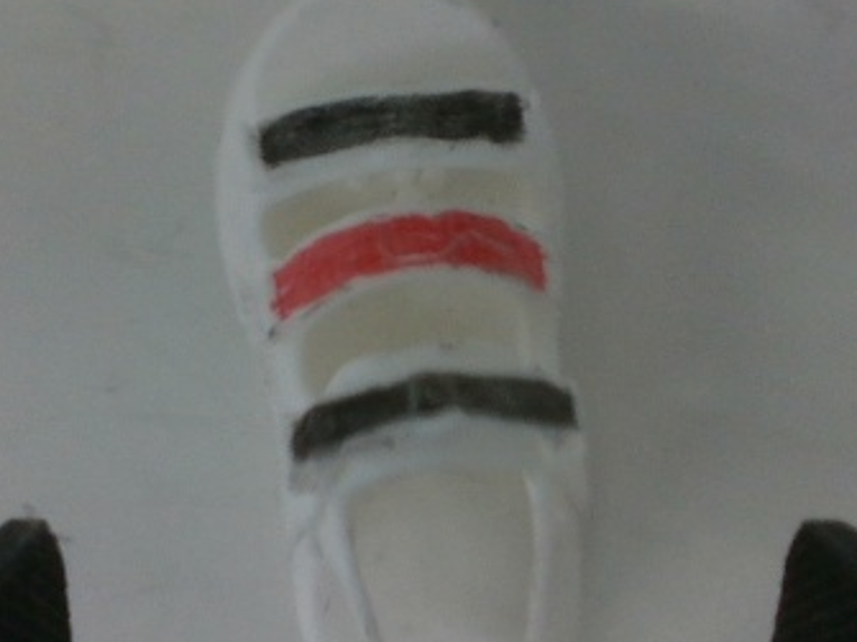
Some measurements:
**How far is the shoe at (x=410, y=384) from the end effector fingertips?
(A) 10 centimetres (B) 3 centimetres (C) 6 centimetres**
(C) 6 centimetres

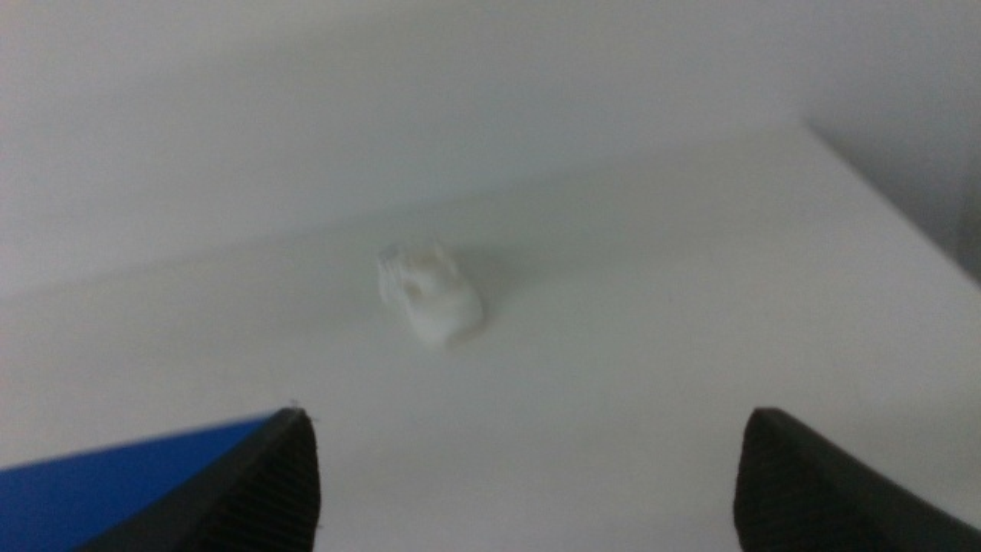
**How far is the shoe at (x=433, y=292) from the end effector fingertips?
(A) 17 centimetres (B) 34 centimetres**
(B) 34 centimetres

